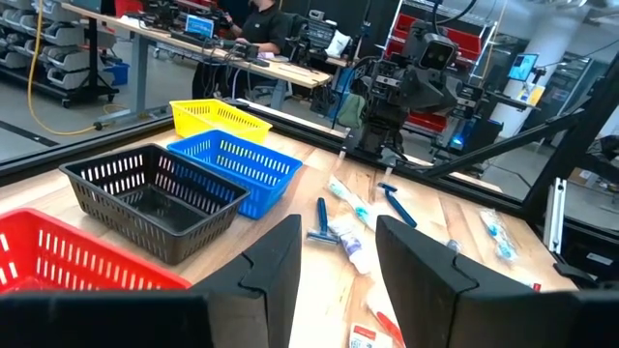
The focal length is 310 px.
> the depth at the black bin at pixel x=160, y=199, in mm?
384 mm
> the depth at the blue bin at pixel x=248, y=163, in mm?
490 mm
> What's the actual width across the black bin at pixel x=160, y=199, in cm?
16.1 cm
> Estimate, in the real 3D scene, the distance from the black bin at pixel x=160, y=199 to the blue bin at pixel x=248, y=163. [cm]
14.6 cm
